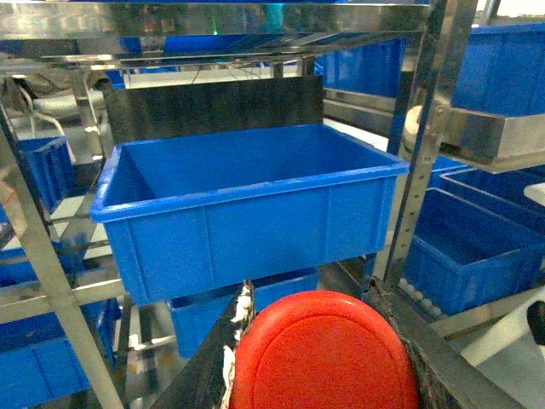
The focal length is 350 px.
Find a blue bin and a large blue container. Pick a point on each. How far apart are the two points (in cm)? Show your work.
Blue bin: pixel (203, 213), depth ≈ 46.8 cm
Large blue container: pixel (485, 267), depth ≈ 87.7 cm
Difference in the image plane ≈ 64.1 cm
Depth difference = 87.7 - 46.8 = 40.9 cm
Straight-line distance = √(difference in the image plane² + depth difference²) = √(64.1² + 40.9²) = 76.0 cm
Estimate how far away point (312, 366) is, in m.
0.07
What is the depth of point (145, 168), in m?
0.74
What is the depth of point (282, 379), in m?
0.07
